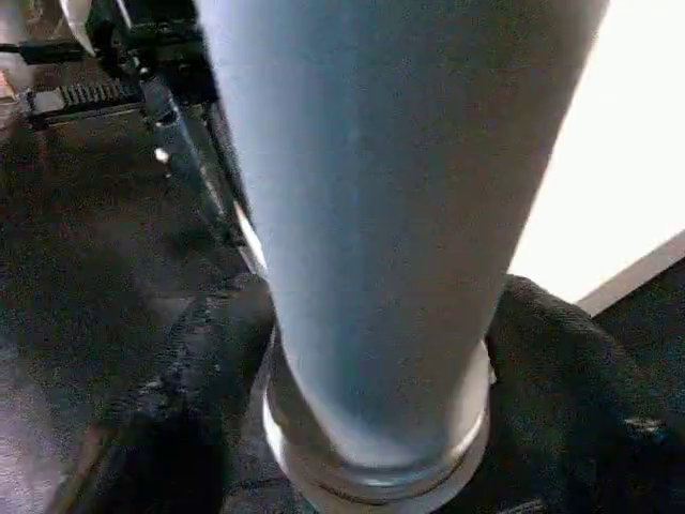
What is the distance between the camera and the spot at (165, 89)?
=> Somewhere near 15.4 cm.
